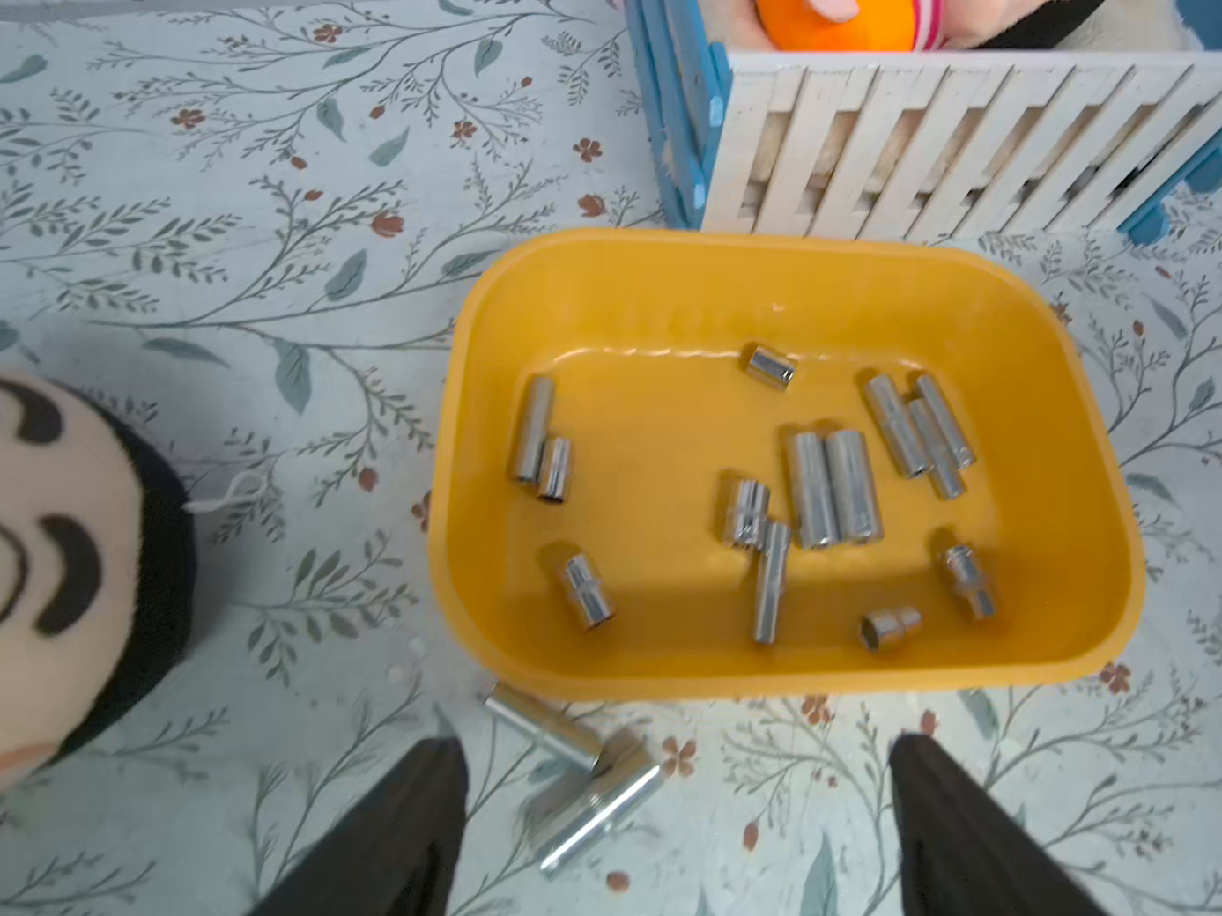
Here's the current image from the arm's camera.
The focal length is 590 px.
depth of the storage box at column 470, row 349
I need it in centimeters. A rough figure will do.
About 21 cm.
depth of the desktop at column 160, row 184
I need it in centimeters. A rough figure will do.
About 29 cm.
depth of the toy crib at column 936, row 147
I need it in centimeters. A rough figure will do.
About 27 cm.
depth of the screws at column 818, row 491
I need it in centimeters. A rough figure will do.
About 25 cm.
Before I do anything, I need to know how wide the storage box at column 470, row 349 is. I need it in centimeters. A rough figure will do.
About 16 cm.
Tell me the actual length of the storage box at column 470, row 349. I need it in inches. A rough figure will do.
About 10 in.
